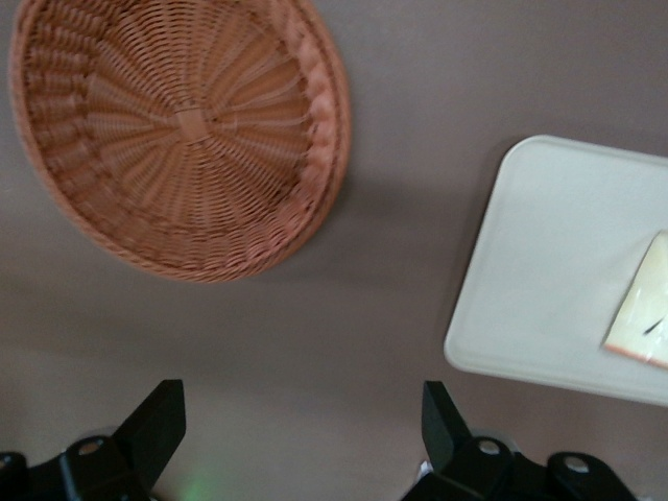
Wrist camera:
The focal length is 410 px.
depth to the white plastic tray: 410 mm
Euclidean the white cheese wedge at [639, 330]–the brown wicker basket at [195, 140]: 515 mm
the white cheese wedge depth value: 447 mm
